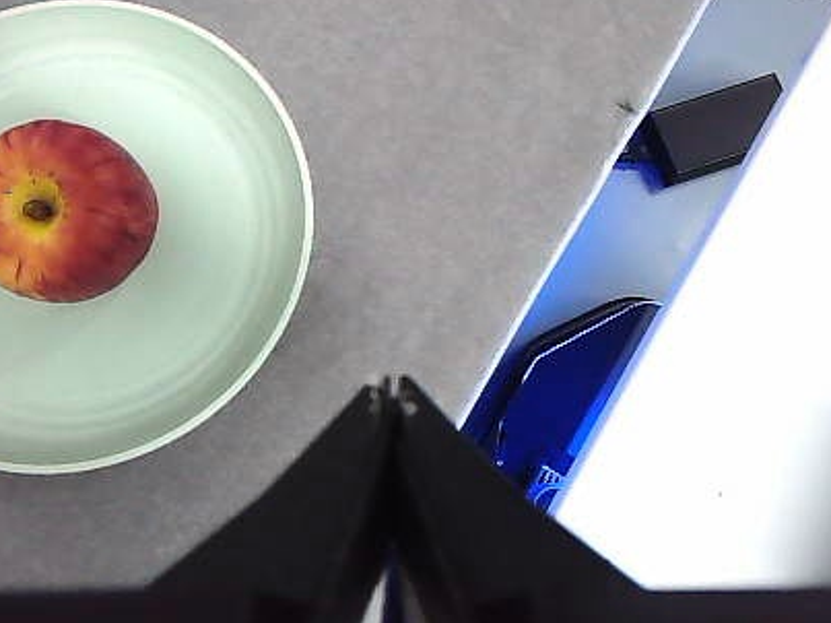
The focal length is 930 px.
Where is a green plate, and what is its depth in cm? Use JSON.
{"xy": [19, 384], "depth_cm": 39.0}
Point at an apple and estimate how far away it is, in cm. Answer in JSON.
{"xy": [56, 209], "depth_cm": 35.4}
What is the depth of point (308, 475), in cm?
9.9
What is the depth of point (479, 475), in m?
0.10
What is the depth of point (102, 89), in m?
0.43
